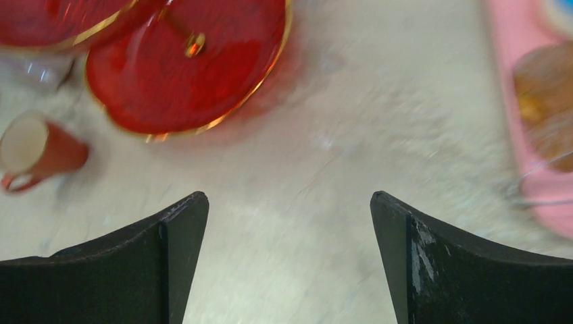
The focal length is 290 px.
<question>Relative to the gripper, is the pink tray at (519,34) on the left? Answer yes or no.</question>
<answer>No.</answer>
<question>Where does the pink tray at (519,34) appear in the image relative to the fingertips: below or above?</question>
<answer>Above.</answer>
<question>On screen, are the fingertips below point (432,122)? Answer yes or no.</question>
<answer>Yes.</answer>
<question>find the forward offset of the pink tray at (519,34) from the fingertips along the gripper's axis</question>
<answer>15.4 cm.</answer>
